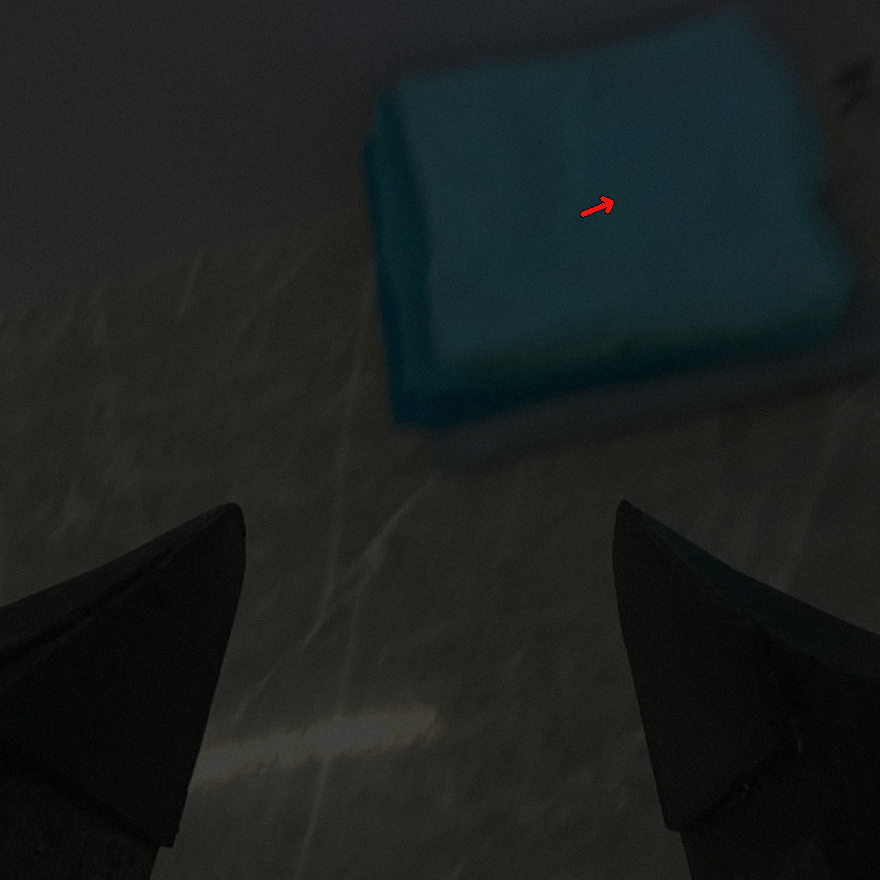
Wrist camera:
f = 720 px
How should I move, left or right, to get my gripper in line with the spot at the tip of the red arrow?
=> right
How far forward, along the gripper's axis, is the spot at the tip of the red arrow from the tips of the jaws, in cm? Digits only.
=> 25.8
